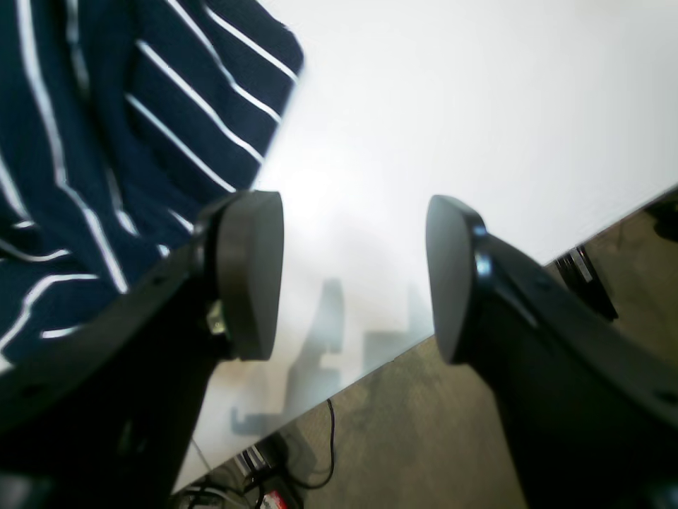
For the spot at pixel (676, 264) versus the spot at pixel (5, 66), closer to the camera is the spot at pixel (5, 66).
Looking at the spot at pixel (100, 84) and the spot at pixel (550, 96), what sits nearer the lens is the spot at pixel (100, 84).
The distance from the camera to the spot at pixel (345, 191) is 10.2in.
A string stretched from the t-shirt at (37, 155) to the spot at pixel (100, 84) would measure 2.2in.
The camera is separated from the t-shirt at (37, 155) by 9.0in.
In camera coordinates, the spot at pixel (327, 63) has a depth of 10.2in.
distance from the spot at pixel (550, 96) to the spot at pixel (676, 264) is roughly 42.8in
